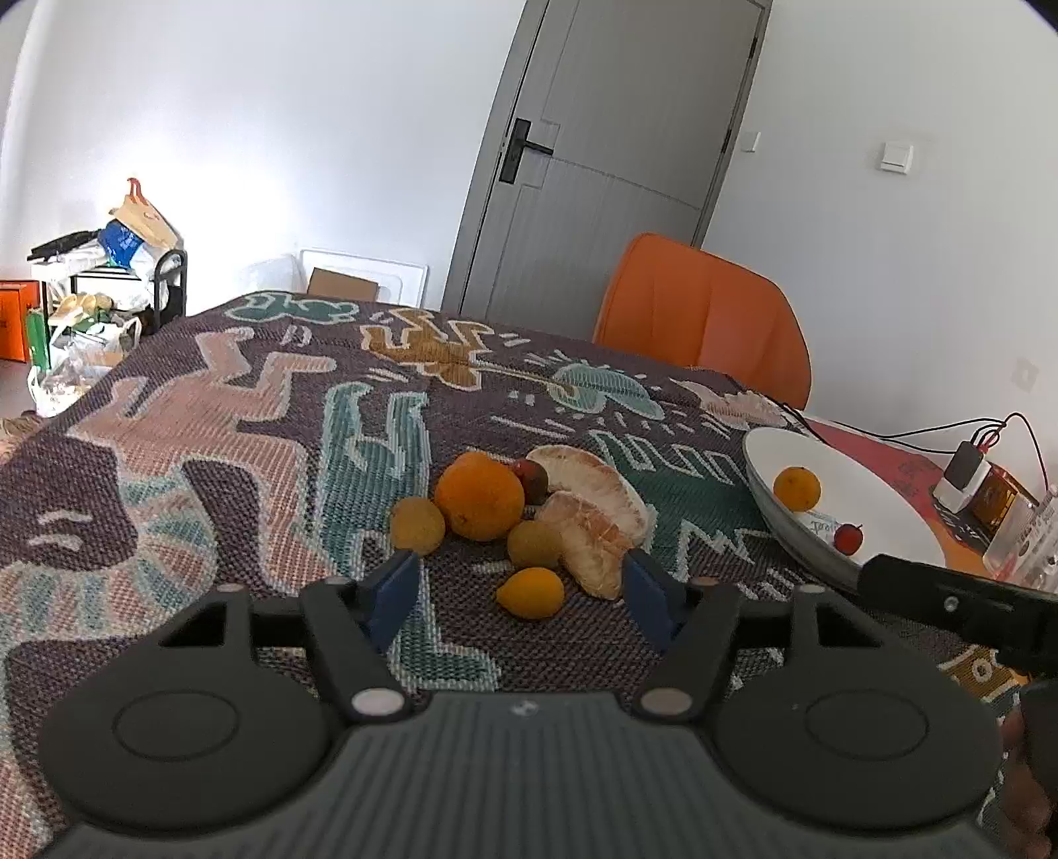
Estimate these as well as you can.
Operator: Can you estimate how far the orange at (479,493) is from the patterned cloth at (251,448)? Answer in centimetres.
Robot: about 13.1 cm
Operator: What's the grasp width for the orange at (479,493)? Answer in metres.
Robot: about 0.042 m
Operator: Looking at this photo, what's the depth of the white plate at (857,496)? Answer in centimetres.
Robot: about 37.4 cm
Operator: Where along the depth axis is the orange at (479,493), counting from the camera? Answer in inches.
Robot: about 9.0 in
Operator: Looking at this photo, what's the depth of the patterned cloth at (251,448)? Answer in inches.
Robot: about 9.5 in
